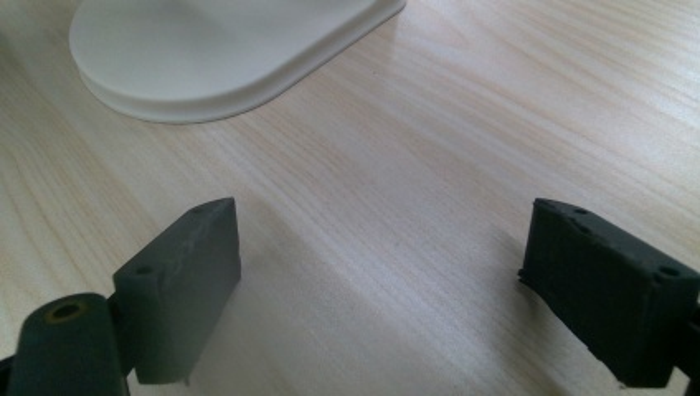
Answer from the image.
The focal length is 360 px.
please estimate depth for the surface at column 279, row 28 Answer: 14.5 centimetres
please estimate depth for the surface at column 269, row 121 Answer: 13.1 centimetres
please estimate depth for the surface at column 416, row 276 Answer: 10.3 centimetres
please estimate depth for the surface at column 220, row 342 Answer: 9.3 centimetres
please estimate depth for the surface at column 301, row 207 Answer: 11.4 centimetres
